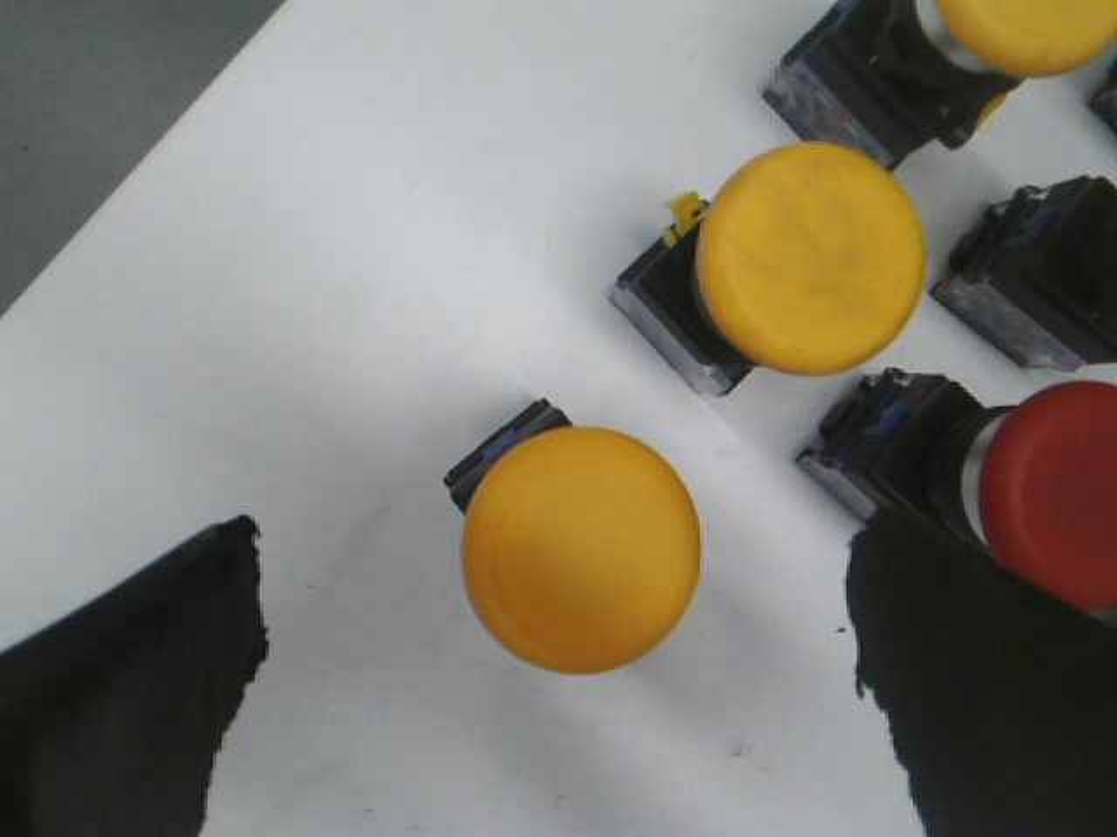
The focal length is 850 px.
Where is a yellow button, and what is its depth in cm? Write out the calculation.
Pixel: (582, 548)
Edges: (479, 616), (670, 464)
Span in pixels = √((670 - 479)² + (616 - 464)²) = 244 px
Real span ≈ 3.8 cm
Depth = focal length × real span / span in pixels = 850 × 3.8 / 244 = 13.2 cm
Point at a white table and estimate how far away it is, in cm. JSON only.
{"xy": [349, 314], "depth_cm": 20.3}
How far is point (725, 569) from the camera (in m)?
0.21
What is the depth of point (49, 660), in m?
0.07
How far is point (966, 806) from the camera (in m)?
0.08
